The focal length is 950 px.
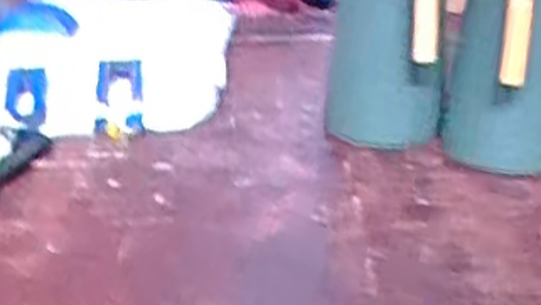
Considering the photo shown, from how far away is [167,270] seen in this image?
2.613 feet

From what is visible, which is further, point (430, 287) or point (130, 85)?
point (130, 85)

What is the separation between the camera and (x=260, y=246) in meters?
0.829

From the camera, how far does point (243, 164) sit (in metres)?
0.989

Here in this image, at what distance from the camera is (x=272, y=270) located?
2.627 ft

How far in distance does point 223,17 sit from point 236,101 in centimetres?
35.7

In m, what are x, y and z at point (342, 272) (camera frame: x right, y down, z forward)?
(0.062, 0.102, 0.817)

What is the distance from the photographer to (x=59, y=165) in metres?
1.028

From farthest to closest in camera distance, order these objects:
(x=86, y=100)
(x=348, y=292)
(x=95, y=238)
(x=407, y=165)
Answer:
(x=86, y=100)
(x=407, y=165)
(x=95, y=238)
(x=348, y=292)

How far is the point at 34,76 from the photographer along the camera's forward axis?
1173 mm

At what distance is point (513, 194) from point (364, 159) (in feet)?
0.516

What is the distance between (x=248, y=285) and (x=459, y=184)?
28.1 centimetres

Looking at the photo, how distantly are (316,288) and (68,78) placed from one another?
0.519m

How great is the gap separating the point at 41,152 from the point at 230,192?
0.813 ft

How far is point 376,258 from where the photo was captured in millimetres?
832

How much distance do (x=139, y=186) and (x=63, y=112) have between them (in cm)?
18.4

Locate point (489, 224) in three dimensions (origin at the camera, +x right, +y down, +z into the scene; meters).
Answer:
(0.201, 0.067, 0.895)

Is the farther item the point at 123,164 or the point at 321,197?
the point at 123,164

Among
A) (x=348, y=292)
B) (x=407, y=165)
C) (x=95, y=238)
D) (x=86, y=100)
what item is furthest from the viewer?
(x=86, y=100)

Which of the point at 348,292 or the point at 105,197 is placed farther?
the point at 105,197

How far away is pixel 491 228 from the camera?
892mm

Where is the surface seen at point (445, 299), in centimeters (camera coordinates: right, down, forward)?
(13.8, 11.6, 76.4)

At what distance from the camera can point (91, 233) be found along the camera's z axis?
89.4 centimetres
